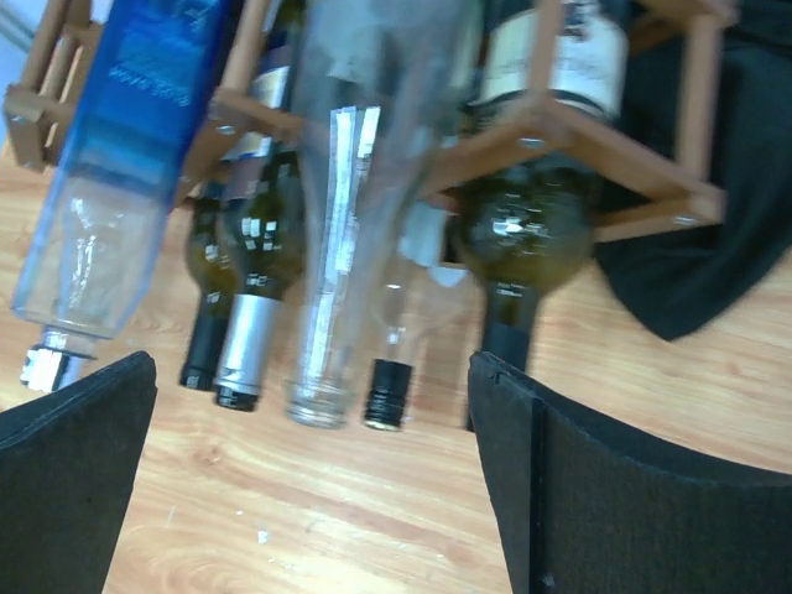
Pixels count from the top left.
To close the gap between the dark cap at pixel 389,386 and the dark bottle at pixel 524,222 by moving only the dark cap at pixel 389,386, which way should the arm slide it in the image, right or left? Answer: right
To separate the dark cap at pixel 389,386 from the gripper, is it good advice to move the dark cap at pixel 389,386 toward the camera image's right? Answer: yes
